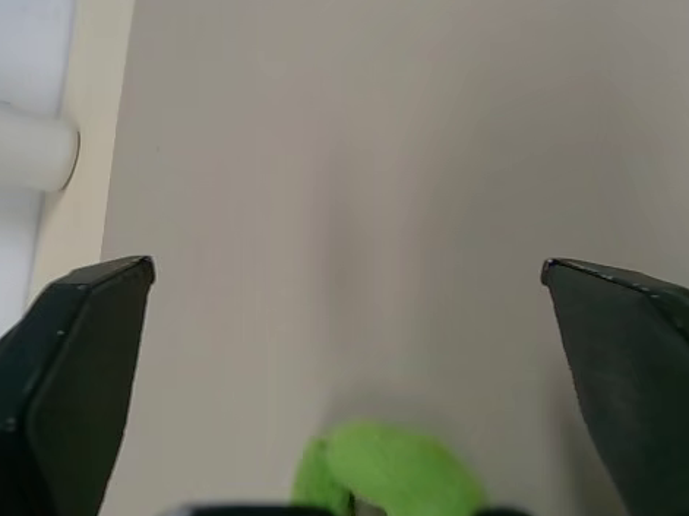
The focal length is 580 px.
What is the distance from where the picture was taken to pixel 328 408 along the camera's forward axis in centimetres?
20.3

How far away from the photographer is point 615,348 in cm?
8.5

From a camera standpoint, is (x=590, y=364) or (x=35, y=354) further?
(x=590, y=364)

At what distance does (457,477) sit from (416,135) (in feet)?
0.369

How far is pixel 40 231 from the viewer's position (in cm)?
62.2

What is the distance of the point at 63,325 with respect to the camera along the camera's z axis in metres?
0.066

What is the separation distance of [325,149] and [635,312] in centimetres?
17.0

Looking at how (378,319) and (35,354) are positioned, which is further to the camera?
(378,319)

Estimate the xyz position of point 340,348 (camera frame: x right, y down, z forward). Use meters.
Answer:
(-0.002, 0.032, 0.205)

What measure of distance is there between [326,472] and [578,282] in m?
0.100

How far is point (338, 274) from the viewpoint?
0.215 meters

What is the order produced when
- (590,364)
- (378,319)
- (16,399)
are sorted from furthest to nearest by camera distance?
1. (378,319)
2. (590,364)
3. (16,399)

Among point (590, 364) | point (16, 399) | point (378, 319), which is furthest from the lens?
point (378, 319)

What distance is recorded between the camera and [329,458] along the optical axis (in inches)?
6.50

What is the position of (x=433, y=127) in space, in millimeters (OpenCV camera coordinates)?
(30, -44, 197)

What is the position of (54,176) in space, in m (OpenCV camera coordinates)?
(-0.295, -0.083, 0.565)

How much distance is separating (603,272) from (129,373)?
74 millimetres

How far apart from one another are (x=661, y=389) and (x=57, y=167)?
596 mm

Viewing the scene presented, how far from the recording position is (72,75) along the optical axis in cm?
64.1

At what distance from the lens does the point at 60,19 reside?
0.708 meters

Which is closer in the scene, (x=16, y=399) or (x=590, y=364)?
(x=16, y=399)

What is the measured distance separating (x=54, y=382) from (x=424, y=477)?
103mm

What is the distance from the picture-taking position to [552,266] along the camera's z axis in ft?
0.354
